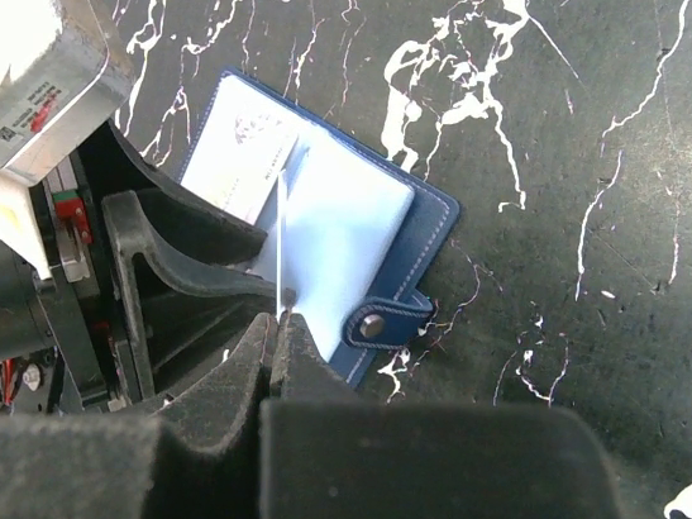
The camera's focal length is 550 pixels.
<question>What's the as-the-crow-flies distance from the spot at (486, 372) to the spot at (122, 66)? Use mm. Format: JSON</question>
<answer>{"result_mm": 171}</answer>
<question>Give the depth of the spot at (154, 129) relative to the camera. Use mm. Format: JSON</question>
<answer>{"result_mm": 335}</answer>
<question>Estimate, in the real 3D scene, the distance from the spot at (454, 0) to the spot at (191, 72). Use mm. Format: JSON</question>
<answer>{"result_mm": 161}</answer>
